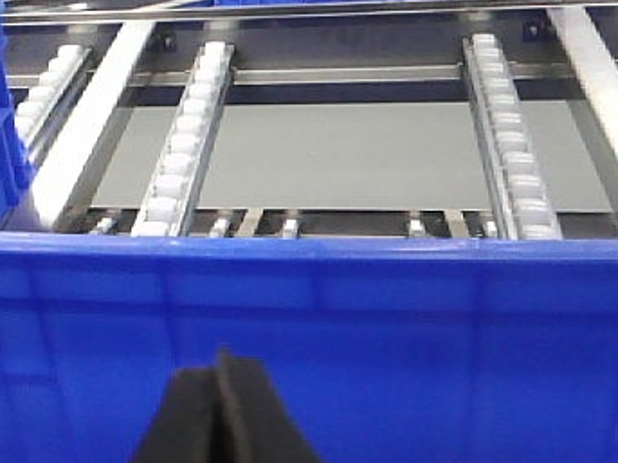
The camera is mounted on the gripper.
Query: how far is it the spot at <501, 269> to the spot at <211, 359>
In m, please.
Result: The distance of the spot at <501, 269> from the spot at <211, 359> is about 0.141 m.
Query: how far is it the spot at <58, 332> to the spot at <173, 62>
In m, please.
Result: The distance of the spot at <58, 332> from the spot at <173, 62> is about 0.689 m.
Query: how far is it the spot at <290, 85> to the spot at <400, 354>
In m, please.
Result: The distance of the spot at <290, 85> from the spot at <400, 354> is about 0.678 m.
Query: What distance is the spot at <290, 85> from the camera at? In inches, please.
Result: The spot at <290, 85> lies at roughly 41.6 in from the camera.
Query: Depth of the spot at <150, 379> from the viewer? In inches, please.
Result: The spot at <150, 379> sits 17.3 in from the camera.
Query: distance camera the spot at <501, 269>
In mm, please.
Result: The camera is separated from the spot at <501, 269> by 392 mm.
